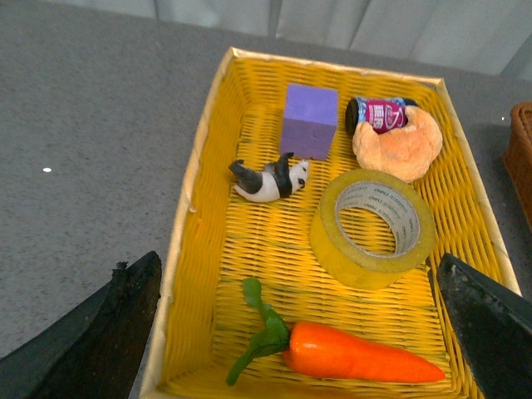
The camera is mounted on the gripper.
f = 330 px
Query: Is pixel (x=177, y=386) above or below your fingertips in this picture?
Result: below
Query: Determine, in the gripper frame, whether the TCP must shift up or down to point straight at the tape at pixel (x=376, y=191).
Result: down
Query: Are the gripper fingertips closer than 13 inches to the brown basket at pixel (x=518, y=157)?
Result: no
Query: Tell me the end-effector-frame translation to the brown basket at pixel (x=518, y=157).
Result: 11.5 inches to the right, 3.2 inches down and 11.4 inches forward
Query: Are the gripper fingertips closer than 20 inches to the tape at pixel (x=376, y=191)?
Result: yes
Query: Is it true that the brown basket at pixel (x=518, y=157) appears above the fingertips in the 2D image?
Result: yes
